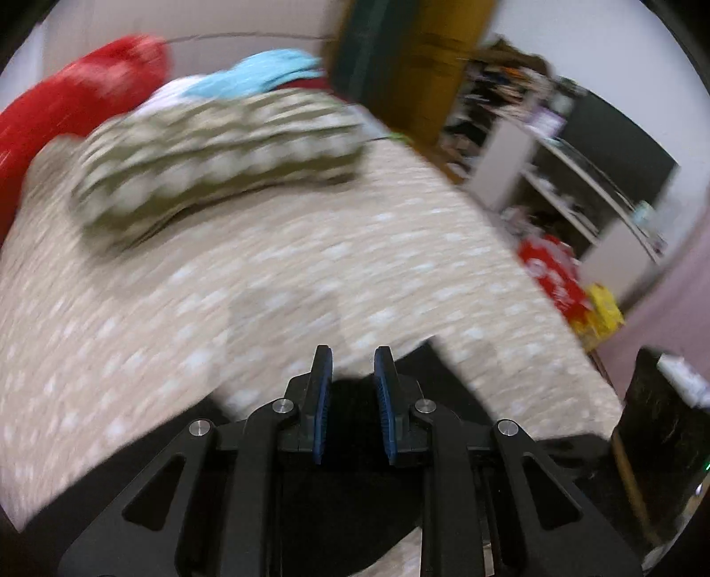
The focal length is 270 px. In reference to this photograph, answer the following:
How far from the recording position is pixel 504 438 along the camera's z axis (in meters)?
0.060

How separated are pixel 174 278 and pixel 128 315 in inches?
2.39

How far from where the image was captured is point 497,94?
1401 mm

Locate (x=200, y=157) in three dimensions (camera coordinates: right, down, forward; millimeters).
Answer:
(-156, -138, 229)

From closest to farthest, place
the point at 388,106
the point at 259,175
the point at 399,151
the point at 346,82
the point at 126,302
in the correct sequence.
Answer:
the point at 126,302 < the point at 259,175 < the point at 399,151 < the point at 346,82 < the point at 388,106

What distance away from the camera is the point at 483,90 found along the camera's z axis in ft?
4.891

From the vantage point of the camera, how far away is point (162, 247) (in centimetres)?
24.4

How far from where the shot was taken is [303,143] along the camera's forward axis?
0.293 m

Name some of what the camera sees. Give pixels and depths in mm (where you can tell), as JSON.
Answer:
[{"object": "red bag", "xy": [550, 271], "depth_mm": 864}, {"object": "yellow box", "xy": [604, 311]}, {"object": "spotted bedspread", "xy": [311, 266], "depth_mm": 280}, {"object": "green spotted pillow", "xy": [222, 164], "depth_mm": 247}, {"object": "black pants", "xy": [448, 377]}]

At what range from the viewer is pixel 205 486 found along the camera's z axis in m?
0.048

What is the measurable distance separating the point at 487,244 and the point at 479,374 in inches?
8.66

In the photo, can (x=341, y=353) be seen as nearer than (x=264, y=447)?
No

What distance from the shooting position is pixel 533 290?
1.161 feet

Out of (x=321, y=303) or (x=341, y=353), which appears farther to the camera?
(x=321, y=303)

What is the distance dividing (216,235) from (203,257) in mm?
33

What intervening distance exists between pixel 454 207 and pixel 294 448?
45.6cm

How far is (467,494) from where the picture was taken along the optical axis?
1.73 inches

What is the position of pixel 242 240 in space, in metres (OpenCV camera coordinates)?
(-0.118, -0.055, 0.279)
